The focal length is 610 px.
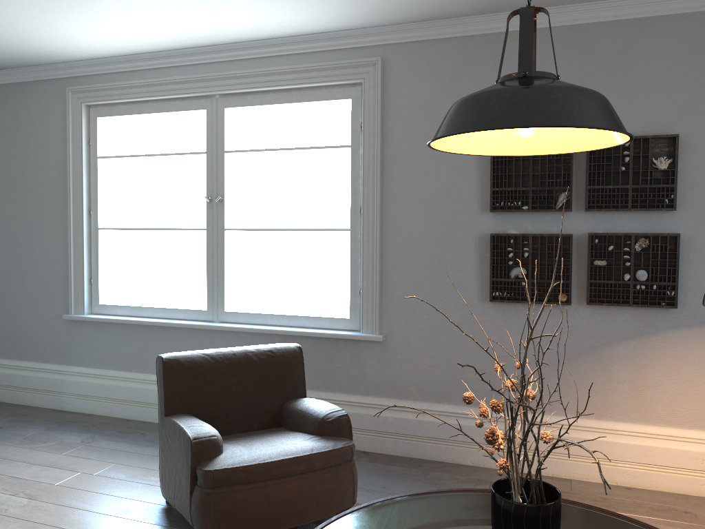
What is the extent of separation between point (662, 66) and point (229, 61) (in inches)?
109

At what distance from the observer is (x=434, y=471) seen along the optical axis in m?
3.69

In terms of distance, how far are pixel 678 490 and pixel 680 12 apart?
264 centimetres

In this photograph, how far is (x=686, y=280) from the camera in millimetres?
3383

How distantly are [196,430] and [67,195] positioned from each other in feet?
9.47

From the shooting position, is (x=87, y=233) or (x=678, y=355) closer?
(x=678, y=355)

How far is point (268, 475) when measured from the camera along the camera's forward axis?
8.62ft

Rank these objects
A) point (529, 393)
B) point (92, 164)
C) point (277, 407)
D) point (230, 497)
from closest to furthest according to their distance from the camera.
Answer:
point (529, 393) → point (230, 497) → point (277, 407) → point (92, 164)

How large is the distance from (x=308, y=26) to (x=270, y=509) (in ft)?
9.29

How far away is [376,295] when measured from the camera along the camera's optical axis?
13.0 feet

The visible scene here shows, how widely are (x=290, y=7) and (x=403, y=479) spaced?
2.82m

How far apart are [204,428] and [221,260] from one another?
187cm

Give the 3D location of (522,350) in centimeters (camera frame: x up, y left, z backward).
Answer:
(-55, -103, -370)

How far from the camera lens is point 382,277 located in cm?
399

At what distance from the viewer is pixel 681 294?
3394 millimetres

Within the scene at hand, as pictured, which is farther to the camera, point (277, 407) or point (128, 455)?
point (128, 455)

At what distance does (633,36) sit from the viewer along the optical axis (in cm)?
343

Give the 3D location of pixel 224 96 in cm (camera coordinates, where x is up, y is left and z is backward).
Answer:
(118, 92, -440)

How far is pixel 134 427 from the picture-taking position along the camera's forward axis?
449 centimetres

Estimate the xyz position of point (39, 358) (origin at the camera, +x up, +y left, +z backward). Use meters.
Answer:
(-0.81, 2.58, -5.02)

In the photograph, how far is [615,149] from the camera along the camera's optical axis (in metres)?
3.46

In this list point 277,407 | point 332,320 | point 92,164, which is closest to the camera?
point 277,407
